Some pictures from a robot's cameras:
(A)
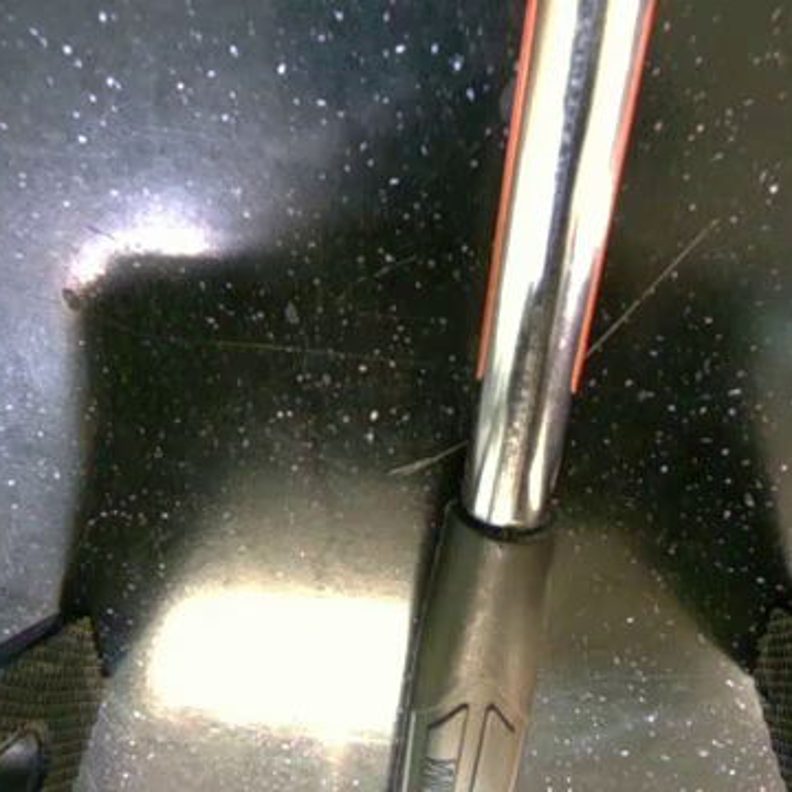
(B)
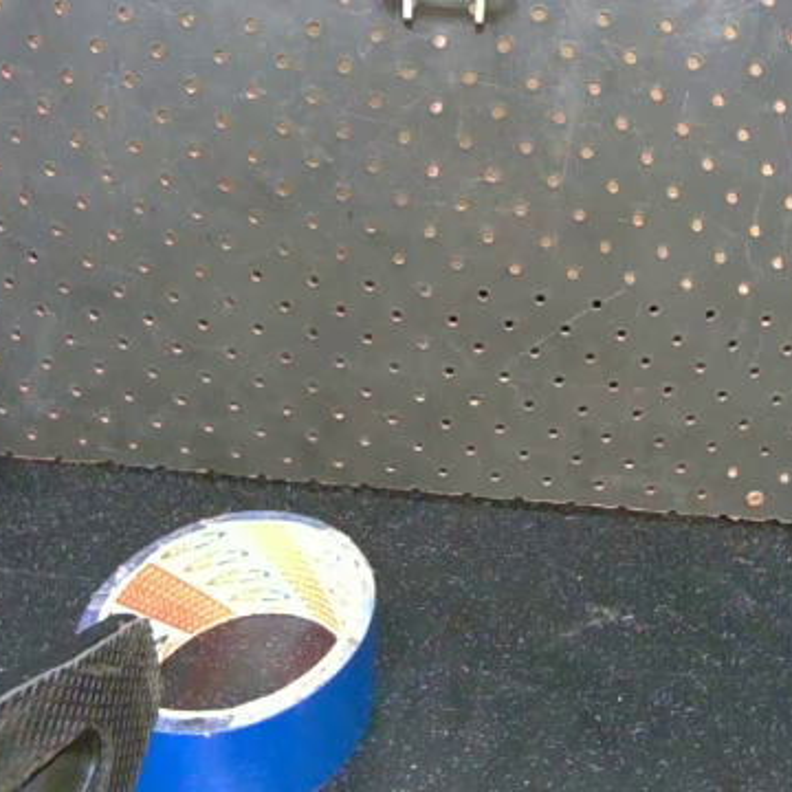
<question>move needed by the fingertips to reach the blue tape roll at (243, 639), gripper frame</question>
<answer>Left 99 mm, down 139 mm and forward 127 mm.</answer>
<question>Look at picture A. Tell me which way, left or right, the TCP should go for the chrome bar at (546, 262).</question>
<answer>Right.</answer>
